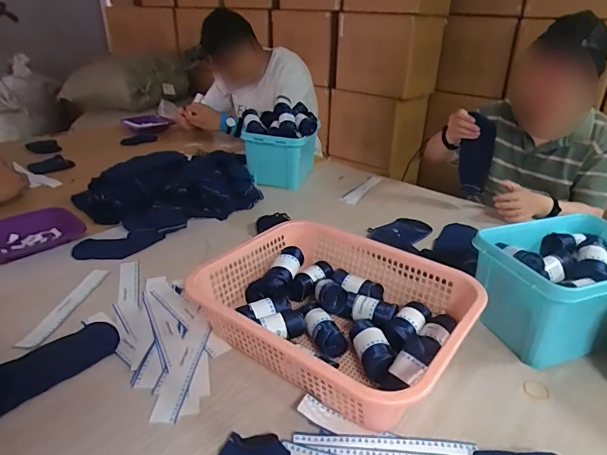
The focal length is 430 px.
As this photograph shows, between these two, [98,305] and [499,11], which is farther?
[499,11]

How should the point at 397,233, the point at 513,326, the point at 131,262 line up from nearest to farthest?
1. the point at 513,326
2. the point at 131,262
3. the point at 397,233

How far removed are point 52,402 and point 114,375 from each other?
77 millimetres

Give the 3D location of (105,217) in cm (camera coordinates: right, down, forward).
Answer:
(-48.8, -2.5, 108.3)

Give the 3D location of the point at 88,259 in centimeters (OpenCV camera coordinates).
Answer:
(-44.2, 6.7, 90.4)

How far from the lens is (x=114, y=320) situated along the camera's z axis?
72.3cm

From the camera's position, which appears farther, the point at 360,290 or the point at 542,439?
the point at 360,290

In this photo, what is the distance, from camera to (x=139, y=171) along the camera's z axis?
1.141m

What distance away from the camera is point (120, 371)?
24.74 inches

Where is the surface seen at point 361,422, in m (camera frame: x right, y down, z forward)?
(0.074, 0.243, 0.530)

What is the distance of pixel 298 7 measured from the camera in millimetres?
2640

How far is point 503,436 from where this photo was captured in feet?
1.702

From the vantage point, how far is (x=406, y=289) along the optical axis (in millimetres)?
719

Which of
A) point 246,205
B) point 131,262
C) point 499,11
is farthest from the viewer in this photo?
point 499,11

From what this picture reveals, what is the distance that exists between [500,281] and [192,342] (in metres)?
0.493

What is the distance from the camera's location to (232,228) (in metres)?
1.050

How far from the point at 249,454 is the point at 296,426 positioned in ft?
0.215

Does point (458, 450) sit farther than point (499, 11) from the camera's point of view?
No

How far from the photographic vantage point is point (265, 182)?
133.3 centimetres

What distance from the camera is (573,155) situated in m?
1.269

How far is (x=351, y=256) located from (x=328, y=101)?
7.136ft

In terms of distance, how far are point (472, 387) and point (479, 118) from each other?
75.8 centimetres

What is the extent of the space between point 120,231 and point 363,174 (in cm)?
78.4
